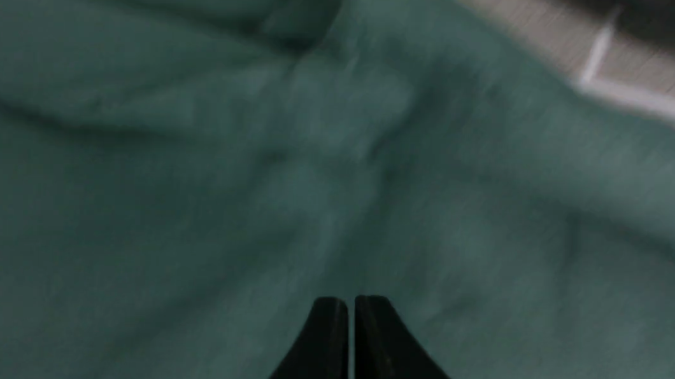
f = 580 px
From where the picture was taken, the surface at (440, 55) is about 17.4 cm away.
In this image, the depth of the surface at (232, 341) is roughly 17.4 cm.
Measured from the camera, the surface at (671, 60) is 16.5 cm away.
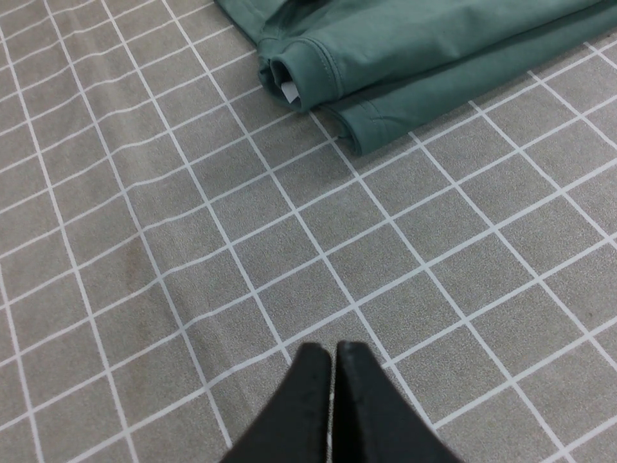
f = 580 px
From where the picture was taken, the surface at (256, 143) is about 41.3 cm away.
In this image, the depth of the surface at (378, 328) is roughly 32.3 cm.
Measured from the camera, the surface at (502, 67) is 39.1 cm away.
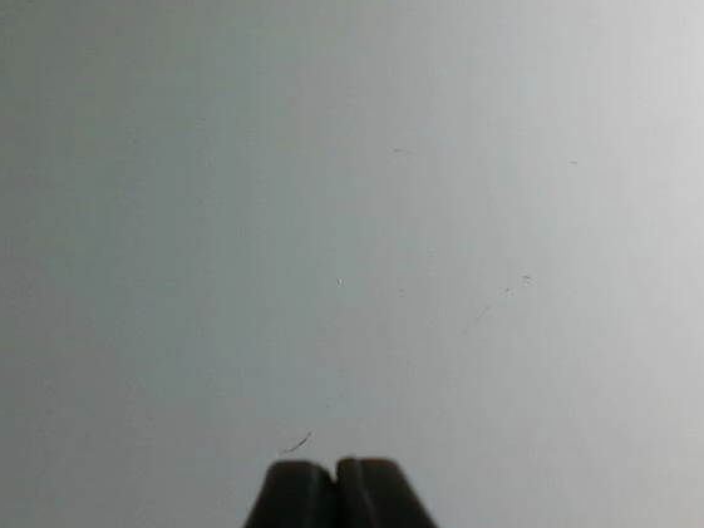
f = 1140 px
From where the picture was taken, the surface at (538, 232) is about 40.3 cm away.
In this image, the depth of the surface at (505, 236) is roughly 40.0 cm.
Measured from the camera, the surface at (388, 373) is 37.9 cm away.
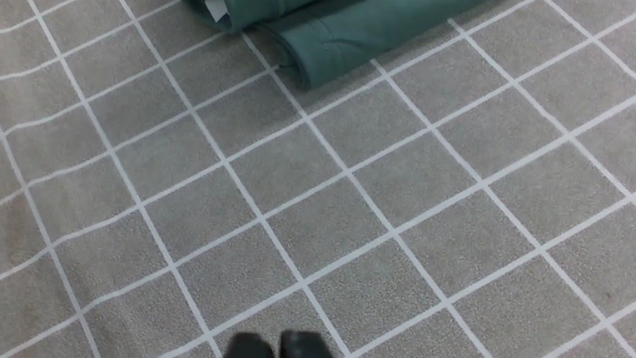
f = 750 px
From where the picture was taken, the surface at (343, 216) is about 35.1 cm away.
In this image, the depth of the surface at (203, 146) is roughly 38.0 cm.
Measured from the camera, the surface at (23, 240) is 35.8 cm away.
